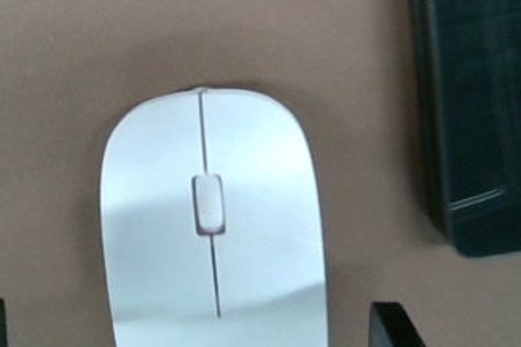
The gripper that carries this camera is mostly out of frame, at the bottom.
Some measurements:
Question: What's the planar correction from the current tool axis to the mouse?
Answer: 7 mm right, 29 mm up

